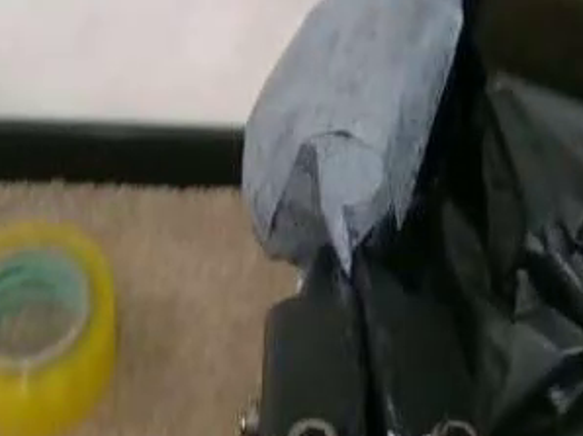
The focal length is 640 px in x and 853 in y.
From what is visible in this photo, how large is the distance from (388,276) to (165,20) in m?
0.42

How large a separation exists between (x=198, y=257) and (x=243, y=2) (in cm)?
16.3

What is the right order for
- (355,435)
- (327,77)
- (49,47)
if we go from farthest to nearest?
1. (49,47)
2. (327,77)
3. (355,435)

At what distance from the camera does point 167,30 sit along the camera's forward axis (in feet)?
1.69

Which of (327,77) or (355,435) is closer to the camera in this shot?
(355,435)

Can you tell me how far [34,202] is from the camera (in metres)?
0.55

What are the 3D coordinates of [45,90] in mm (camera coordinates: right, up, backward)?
(-201, 78, -526)

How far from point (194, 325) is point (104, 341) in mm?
85

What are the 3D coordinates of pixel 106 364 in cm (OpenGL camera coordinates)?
(-13.4, -8.1, -45.7)

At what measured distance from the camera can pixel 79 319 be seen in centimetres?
44.5

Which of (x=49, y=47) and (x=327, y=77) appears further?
(x=49, y=47)

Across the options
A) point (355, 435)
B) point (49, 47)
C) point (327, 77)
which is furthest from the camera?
point (49, 47)

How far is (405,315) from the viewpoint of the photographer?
11.7 centimetres

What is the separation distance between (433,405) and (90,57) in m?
0.47

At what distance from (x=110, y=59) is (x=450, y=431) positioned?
0.48 meters

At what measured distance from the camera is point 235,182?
1.951ft

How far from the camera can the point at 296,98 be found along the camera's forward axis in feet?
0.51

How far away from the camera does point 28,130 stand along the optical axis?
0.54 m

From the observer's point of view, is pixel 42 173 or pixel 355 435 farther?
pixel 42 173

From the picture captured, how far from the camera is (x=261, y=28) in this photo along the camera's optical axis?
0.53 metres

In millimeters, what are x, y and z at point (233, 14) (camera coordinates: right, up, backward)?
(-46, 121, -516)

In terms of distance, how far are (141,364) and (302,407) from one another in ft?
1.32

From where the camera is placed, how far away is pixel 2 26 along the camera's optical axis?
0.49 m
